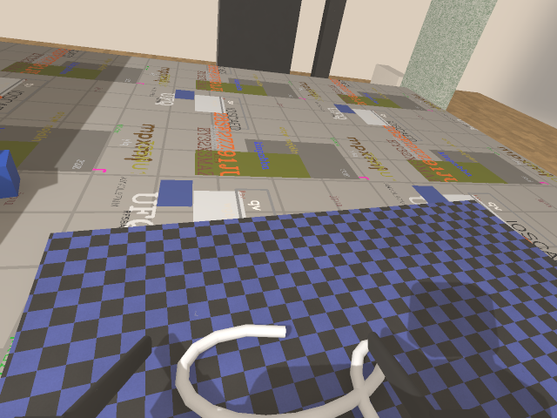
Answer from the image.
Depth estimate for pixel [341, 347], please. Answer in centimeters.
Looks like 18.5 cm.
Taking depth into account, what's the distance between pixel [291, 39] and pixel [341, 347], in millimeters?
Just about 1956 mm.
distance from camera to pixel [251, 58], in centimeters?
Estimated at 184.7 cm.
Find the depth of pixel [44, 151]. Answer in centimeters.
It's roughly 30.7 cm from the lens.
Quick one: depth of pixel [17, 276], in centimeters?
The depth is 19.2 cm.
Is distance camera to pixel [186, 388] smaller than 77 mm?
no
